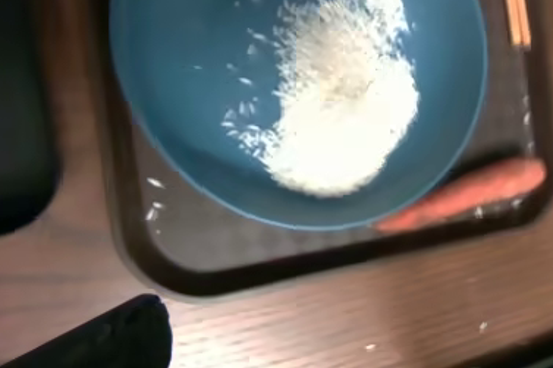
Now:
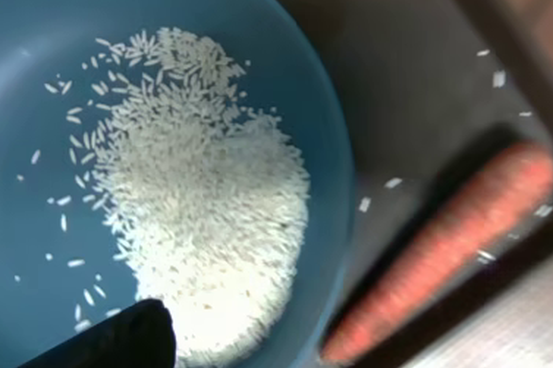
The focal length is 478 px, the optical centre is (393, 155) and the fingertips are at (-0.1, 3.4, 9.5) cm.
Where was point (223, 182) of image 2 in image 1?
[370, 85]
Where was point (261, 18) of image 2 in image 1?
[455, 12]
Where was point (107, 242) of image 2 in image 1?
[273, 79]
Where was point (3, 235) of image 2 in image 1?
[212, 29]
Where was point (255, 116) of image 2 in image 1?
[400, 57]
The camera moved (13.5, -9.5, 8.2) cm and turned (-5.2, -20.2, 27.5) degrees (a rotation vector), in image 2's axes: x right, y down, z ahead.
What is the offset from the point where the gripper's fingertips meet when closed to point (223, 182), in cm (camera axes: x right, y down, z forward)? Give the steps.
In image 1: (370, 85)
Lens distortion: small
Without the rotation = (370, 85) rotated by (5.2, 20.2, -27.5) degrees = (495, 16)
Parallax in x = 495 - 223 = 272 px
Pixels from centre = 495 - 393 = 102 px
Depth = (focal length * move right - pixels from centre * move ahead) / parallax = (478 * 13.5 - 102 * 8.2) / 272 = (6453 - 836.4) / 272 = 5616.6 / 272 = 20.6 cm
Right of the camera = (x - centre x) * depth / focal length = (223 - 393) * 20.6 / 478 = -7.3 cm
Down from the camera = (y - centre y) * depth / focal length = (182 - 155) * 20.6 / 478 = 1.2 cm
From the fingertips = (right, down, depth) - fingertips = (-7.3, 1.2, 20.6) - (-0.1, 3.4, 9.5) = (-7.2, -2.2, 11.1) cm
Between the fingers? no
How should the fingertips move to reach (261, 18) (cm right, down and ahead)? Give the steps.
In image 1: (455, 12)
Lens distortion: small
Without the rotation = (455, 12) rotated by (5.2, 20.2, -27.5) degrees = (543, -108)
Parallax in x = 543 - 261 = 282 px
Pixels from centre = 543 - 393 = 150 px
Depth = (focal length * move right - pixels from centre * move ahead) / parallax = (478 * 13.5 - 150 * 8.2) / 282 = (6453 - 1230) / 282 = 5223 / 282 = 18.5 cm
Right of the camera = (x - centre x) * depth / focal length = (261 - 393) * 18.5 / 478 = -5.1 cm
Down from the camera = (y - centre y) * depth / focal length = (18 - 155) * 18.5 / 478 = -5.3 cm
From the fingertips = (right, down, depth) - fingertips = (-5.1, -5.3, 18.5) - (-0.1, 3.4, 9.5) = (-5.0, -8.7, 9.0) cm
Between the fingers? no
